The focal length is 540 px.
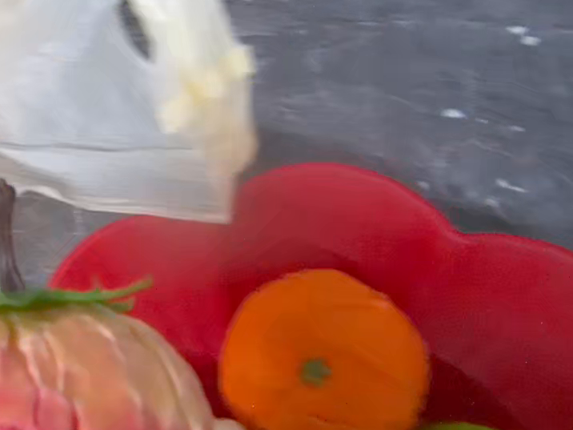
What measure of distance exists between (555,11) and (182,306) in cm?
23.4

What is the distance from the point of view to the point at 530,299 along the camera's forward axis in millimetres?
238

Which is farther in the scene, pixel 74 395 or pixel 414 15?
pixel 414 15

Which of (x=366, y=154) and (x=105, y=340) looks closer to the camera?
(x=105, y=340)

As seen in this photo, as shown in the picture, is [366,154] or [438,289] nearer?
[438,289]

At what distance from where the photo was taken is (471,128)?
309mm

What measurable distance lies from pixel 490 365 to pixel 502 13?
0.173 meters

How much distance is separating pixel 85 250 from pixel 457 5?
23.2 cm

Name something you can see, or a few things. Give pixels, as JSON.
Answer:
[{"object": "pale-yellow plastic bag", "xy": [41, 23]}]

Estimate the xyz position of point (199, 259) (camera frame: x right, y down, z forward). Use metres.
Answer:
(-0.035, 0.017, 0.225)

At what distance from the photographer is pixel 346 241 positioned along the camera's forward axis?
24.2 centimetres

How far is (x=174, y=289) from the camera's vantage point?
0.224 meters

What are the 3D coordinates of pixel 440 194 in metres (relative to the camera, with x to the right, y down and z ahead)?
(0.063, -0.008, 0.294)

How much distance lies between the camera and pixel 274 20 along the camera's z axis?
321 mm

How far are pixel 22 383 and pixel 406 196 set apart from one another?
0.618 ft

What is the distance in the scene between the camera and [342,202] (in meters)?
0.236

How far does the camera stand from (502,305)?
0.240m

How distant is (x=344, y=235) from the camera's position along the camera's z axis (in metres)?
0.241
